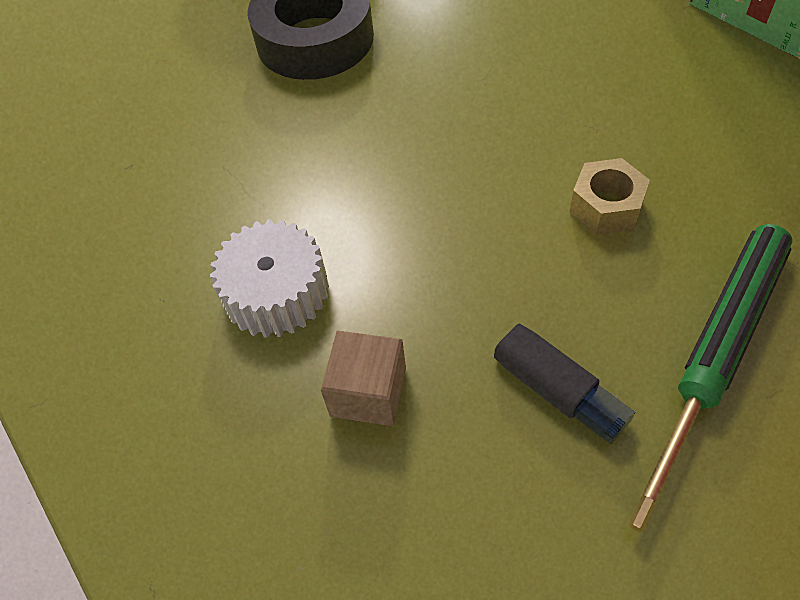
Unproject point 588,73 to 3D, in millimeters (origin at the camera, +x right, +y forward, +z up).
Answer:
(85, 348, 102)

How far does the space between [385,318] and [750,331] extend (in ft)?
0.415

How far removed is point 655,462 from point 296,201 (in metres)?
0.171

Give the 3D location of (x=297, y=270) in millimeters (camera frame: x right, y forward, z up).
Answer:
(-37, 276, 11)

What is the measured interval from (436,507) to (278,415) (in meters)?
0.063

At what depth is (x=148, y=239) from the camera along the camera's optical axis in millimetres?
313

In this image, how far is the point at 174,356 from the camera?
28.2cm

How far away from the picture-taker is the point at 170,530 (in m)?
0.247

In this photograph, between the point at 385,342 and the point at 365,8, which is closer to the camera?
the point at 385,342

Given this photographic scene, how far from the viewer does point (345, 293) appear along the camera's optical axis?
0.958 ft

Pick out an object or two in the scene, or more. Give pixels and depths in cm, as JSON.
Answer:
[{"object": "screwdriver", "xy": [721, 346], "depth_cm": 25.4}, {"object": "cube", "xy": [364, 378], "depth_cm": 24.7}]

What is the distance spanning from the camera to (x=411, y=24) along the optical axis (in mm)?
374

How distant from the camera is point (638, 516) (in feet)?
0.757

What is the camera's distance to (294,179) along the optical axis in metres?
0.325

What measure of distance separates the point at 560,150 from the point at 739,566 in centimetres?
17.4

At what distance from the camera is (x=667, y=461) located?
9.40 inches

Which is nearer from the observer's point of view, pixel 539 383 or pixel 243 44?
pixel 539 383

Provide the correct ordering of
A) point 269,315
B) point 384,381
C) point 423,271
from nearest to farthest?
point 384,381 < point 269,315 < point 423,271
